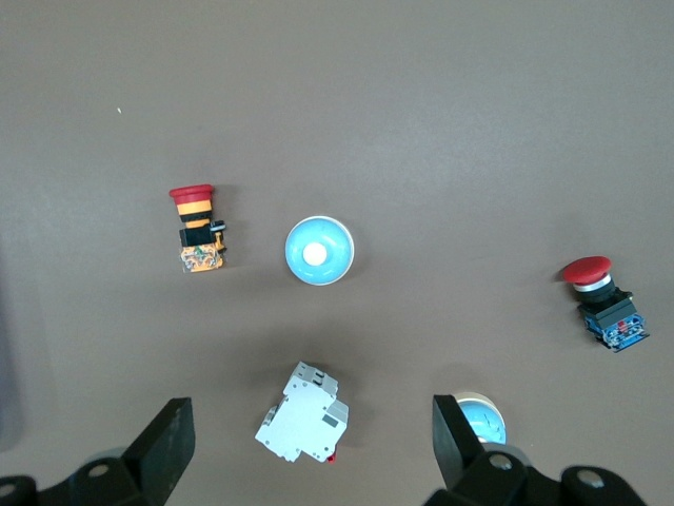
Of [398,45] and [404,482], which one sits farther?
[404,482]

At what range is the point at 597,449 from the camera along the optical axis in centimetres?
38.5

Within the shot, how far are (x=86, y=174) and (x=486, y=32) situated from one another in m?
0.391

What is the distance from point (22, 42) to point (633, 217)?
584mm

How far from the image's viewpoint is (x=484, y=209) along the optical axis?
14.49 inches

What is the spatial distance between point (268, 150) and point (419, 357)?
242 millimetres

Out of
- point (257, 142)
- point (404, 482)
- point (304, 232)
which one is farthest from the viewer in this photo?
point (404, 482)

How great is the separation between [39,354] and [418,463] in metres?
0.402

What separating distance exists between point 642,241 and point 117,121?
496 millimetres

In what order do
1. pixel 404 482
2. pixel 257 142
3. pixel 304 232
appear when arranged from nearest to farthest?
pixel 304 232 → pixel 257 142 → pixel 404 482

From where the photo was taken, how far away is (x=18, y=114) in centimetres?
38.9

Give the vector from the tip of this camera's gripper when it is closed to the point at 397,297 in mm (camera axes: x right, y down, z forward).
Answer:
(66, -19, 220)

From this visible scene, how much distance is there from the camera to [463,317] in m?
0.381

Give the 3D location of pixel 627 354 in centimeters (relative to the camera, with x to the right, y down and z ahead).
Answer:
(26.6, 9.2, 37.3)

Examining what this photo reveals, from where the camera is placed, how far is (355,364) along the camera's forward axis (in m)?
0.394

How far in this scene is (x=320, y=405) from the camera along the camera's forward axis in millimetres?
365

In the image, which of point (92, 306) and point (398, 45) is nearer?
point (398, 45)

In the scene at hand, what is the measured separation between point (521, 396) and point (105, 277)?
1.382 feet

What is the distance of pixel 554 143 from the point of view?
14.05 inches

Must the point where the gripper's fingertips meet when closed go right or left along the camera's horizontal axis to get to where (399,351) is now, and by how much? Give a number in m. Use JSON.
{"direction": "right", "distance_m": 0.068}

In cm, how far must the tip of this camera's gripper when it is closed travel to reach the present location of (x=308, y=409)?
21.8

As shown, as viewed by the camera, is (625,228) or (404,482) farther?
(404,482)

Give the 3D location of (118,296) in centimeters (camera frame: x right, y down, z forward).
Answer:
(-22.0, 4.2, 40.3)

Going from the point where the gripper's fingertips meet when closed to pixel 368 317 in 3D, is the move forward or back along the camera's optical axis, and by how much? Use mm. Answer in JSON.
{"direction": "forward", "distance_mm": 224}

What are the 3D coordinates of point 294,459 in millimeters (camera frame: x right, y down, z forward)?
(-41, 187, 372)

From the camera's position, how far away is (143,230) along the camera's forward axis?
1.291ft

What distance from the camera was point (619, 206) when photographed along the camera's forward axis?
1.176 feet
